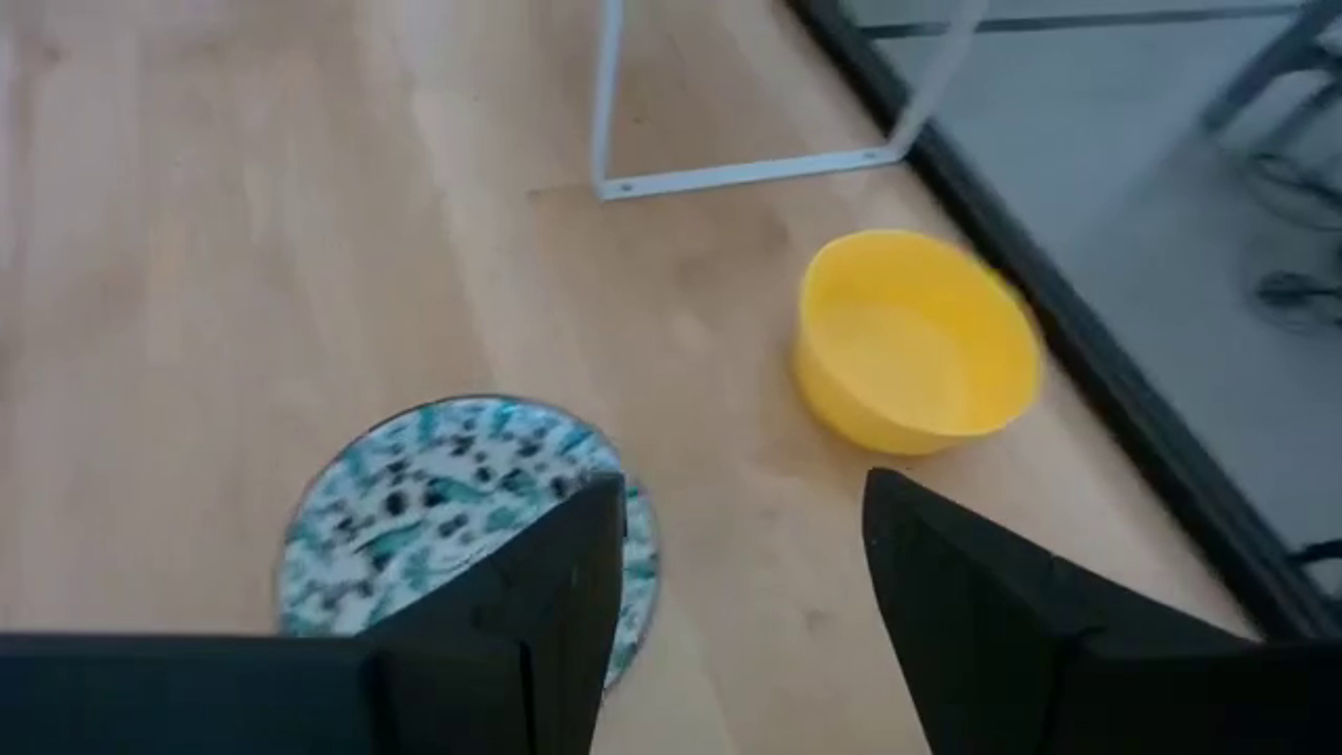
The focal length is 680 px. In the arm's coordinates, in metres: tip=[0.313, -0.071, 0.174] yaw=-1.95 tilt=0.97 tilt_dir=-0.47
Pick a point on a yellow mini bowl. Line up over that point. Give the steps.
Yellow mini bowl: at (915, 359)
Going straight down, the gripper lands at: (638, 703)
Gap right in the picture ≈ 0.142 m
Gap up in the picture ≈ 0.171 m
Picture right, in the arm's axes = (cos(yaw), sin(yaw)) = (cos(-1.95), sin(-1.95)) = (-0.370, -0.929)
Picture up, in the arm's axes = (-sin(yaw), cos(yaw)) = (0.929, -0.370)
Move = gap right × picture right + gap up × picture up = 0.142 × (-0.370, -0.929) + 0.171 × (0.929, -0.370) = (0.106, -0.195) m
Target = tip + move = (0.313, -0.071) + (0.106, -0.195) = (0.419, -0.266) m
Length of the move = √(0.106² + (-0.195)²) = 0.222 m
Already lined up (within 0.02 m)? 0.222 ≥ 0.02, so no
